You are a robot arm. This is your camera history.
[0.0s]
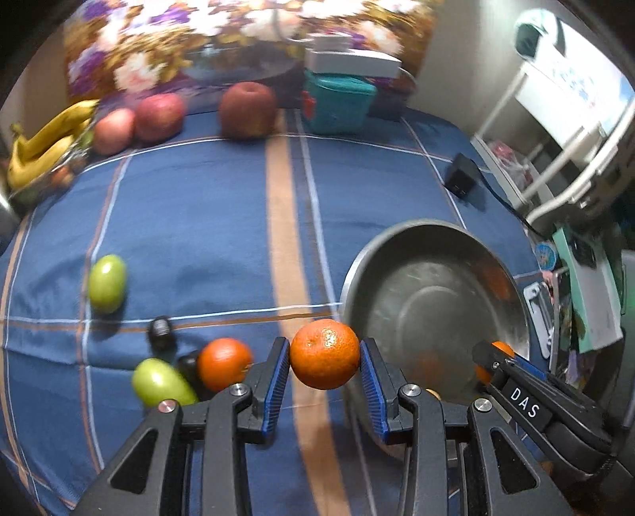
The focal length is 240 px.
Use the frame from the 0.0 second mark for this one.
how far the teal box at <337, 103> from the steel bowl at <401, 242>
0.196 m

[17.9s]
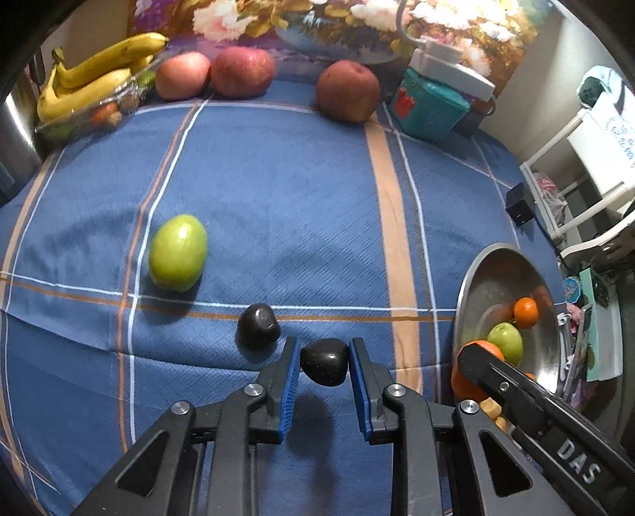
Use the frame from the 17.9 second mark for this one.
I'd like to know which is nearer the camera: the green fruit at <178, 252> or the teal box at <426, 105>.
the green fruit

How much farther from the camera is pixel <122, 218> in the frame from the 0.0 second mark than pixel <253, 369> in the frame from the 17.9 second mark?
0.045 m

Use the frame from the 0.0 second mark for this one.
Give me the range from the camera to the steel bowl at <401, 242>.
0.214 m

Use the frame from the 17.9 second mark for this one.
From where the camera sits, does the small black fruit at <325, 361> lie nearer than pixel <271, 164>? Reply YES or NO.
YES

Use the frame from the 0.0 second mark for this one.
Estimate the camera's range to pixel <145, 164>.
0.220 m

